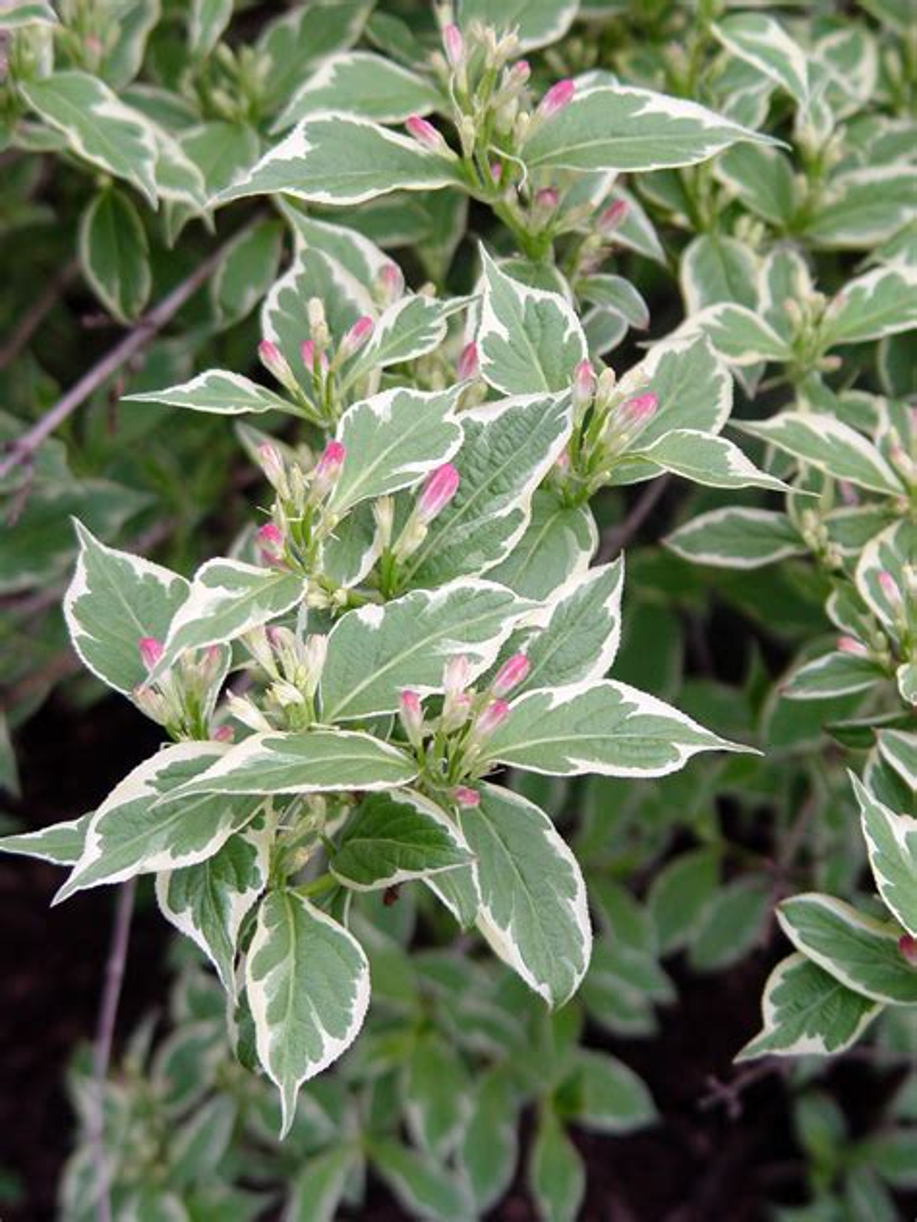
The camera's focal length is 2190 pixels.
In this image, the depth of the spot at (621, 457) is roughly 0.64 m.
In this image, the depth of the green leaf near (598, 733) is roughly 0.59 m.
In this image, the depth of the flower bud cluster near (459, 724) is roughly 0.59 m.
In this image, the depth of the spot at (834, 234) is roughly 0.80 m.
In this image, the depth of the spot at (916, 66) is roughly 0.87 m.
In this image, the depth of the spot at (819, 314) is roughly 0.74 m.
